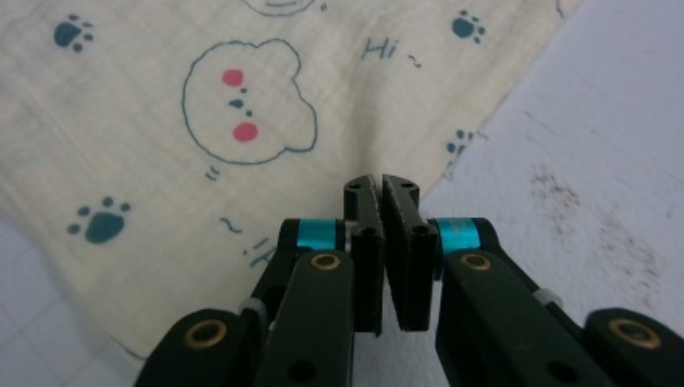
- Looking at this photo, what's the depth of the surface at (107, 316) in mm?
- 97 millimeters
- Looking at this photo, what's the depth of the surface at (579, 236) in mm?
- 116 millimeters
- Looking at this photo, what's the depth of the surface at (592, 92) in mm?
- 142 millimeters
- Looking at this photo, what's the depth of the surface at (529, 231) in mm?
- 116 millimeters
